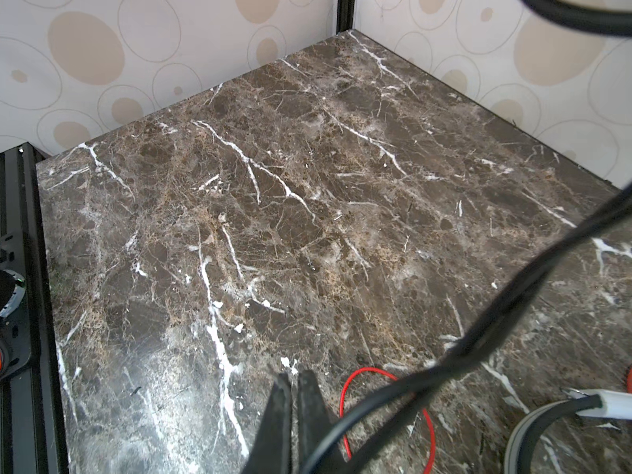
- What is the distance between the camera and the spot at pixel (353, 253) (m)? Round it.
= 0.34
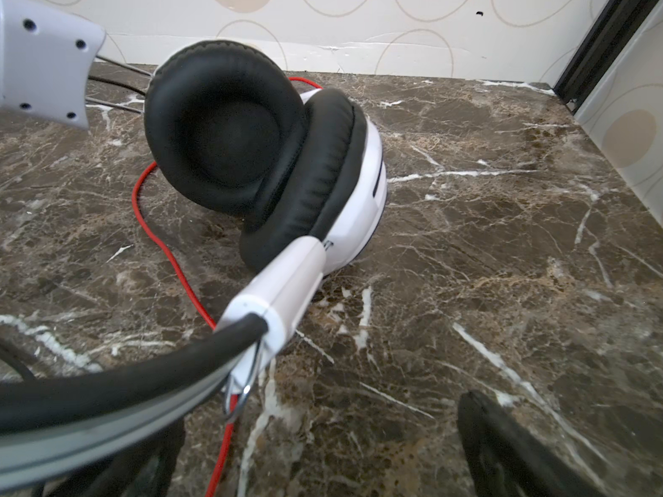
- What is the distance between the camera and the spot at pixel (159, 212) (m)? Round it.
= 0.21
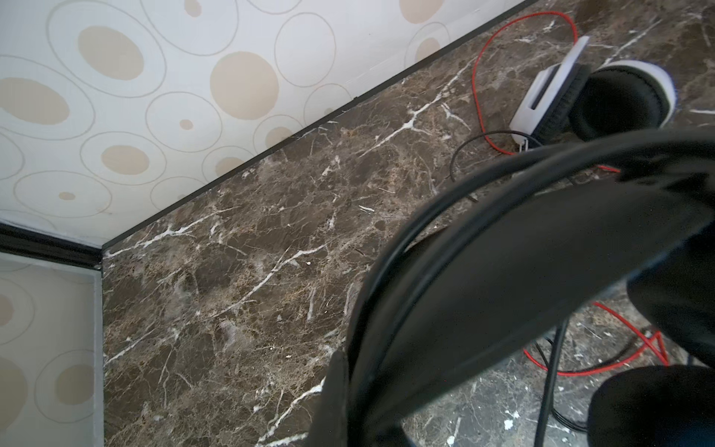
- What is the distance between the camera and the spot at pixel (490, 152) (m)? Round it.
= 0.38
